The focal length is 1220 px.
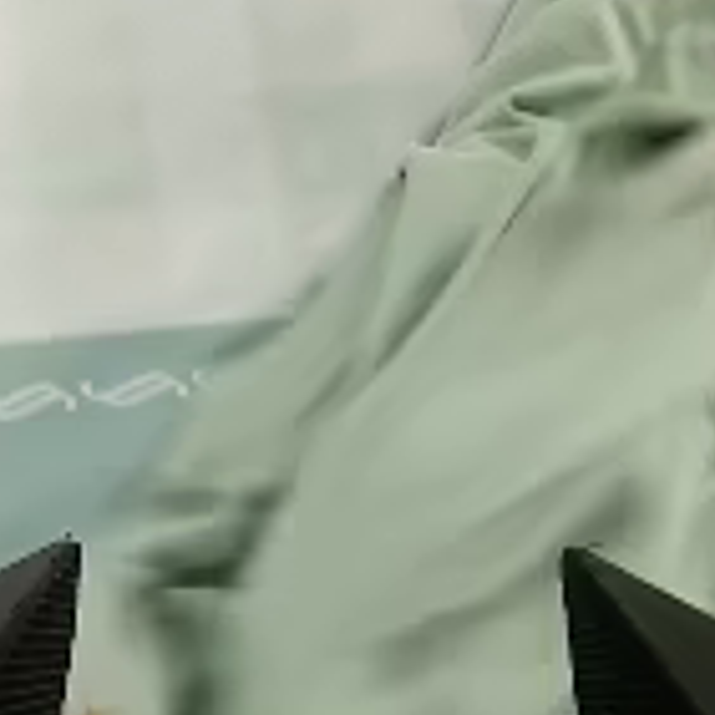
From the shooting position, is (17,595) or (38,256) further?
(38,256)

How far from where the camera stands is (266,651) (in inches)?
14.58

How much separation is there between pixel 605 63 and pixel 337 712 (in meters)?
0.245

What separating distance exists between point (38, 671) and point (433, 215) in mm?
316

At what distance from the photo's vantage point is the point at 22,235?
0.367m

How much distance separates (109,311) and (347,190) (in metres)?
0.090

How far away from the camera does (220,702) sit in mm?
363

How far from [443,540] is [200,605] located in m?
0.083

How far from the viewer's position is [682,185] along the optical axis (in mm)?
452

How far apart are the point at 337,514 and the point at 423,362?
5.9cm

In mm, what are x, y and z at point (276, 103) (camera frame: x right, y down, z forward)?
(-27, -83, 403)

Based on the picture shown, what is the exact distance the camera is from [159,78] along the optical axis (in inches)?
15.37

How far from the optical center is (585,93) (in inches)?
17.26

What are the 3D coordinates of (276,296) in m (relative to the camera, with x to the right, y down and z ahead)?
(-0.026, -0.019, 0.392)

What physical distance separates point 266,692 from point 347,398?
3.78 inches

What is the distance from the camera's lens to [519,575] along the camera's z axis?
1.322ft

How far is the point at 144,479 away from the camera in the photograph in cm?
36.6

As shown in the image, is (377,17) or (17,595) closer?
(17,595)

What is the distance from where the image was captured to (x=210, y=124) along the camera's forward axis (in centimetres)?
39.4

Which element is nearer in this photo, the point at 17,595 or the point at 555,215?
the point at 17,595

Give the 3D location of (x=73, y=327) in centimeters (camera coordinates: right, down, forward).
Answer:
(-8.6, -0.9, 36.7)
